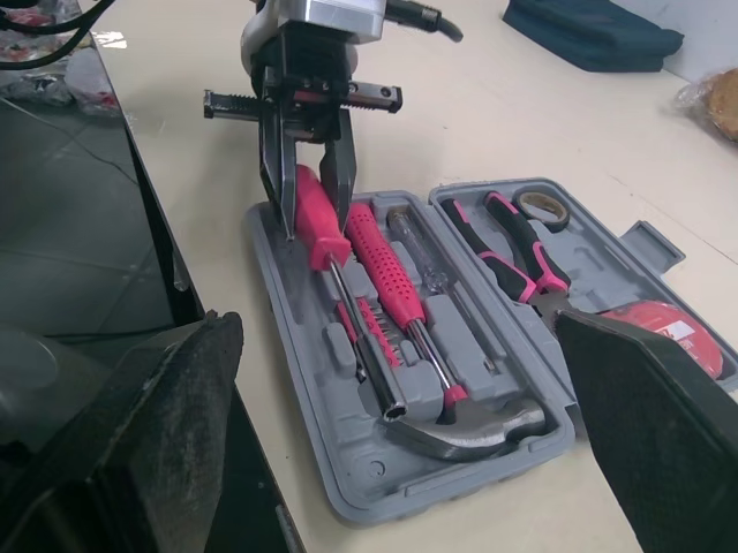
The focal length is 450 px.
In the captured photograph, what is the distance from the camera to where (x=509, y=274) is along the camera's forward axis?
0.28 meters

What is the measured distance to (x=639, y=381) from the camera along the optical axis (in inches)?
2.74

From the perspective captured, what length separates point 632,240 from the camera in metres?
0.32

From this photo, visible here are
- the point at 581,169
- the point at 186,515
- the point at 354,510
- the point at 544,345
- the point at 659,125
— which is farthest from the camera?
the point at 659,125

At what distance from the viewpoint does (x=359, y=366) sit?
0.22 metres

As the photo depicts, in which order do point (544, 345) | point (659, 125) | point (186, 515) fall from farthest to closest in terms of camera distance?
point (659, 125) → point (544, 345) → point (186, 515)

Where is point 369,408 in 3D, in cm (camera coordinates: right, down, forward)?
(0.0, 6.2, 21.1)

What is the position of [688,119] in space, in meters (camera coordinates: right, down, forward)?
(0.415, -0.204, 0.580)

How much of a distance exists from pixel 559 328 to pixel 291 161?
0.571 ft

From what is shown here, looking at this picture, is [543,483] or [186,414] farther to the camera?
[543,483]

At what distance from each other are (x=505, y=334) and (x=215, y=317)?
0.606 ft

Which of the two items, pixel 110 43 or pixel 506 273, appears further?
pixel 110 43

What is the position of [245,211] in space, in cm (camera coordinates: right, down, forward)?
(-8.4, -4.4, 30.6)

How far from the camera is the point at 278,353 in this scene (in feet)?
0.76

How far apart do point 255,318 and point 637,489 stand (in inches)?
7.95

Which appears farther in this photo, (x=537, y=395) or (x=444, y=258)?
(x=444, y=258)

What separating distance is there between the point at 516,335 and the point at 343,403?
103 millimetres

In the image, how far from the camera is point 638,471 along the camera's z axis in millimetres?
71

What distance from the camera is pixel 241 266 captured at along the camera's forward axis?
10.60 inches

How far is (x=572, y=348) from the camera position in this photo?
3.63 inches

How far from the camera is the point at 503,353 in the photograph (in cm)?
24.0

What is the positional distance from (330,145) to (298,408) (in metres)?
0.14

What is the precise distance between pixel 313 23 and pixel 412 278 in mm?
146
